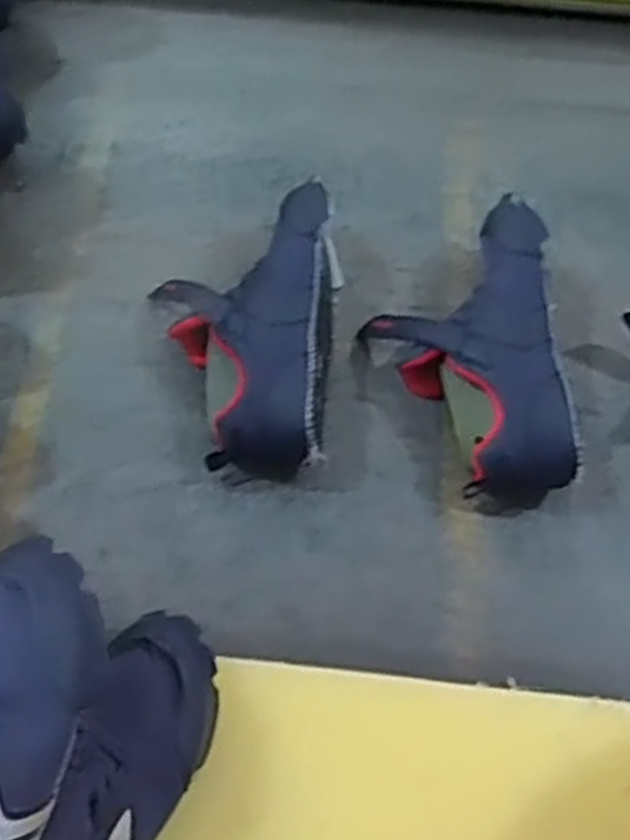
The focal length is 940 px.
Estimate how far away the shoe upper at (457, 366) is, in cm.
79.0
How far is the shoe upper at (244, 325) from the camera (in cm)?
79.1
